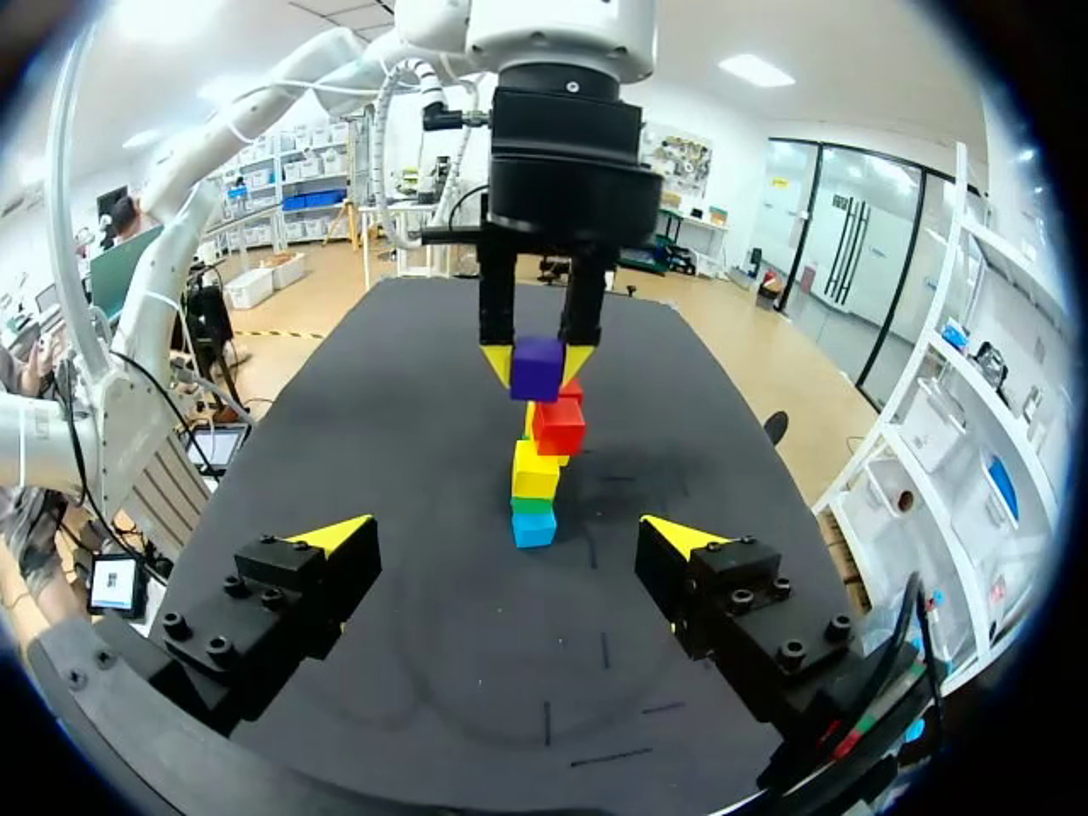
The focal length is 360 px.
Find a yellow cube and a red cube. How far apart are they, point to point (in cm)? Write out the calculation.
Yellow cube: at (534, 471), depth ≈ 24.2 cm
Red cube: at (556, 420), depth ≈ 23.9 cm
Gap across the image ≈ 3.8 cm
Depth gap = 24.2 - 23.9 = 0.3 cm
Total distance = sqrt(gap across the image^2 + depth gap^2) = sqrt(3.8^2 + 0.3^2) = 3.8 cm
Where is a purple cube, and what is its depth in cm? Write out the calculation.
Location: (538, 356)
Opposite edges: (534, 399), (540, 336)
Span in the image = sqrt((540 - 534)^2 + (399 - 336)^2) = 63 px
Actual span ≈ 4.0 cm
Distance from the camera = focal length * actual span / span in the image = 360 * 4.0 / 63 = 22.9 cm
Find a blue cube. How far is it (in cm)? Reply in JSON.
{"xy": [534, 527], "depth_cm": 27.0}
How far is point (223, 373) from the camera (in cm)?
118.9
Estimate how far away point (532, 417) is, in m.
0.280
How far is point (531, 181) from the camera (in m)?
0.108
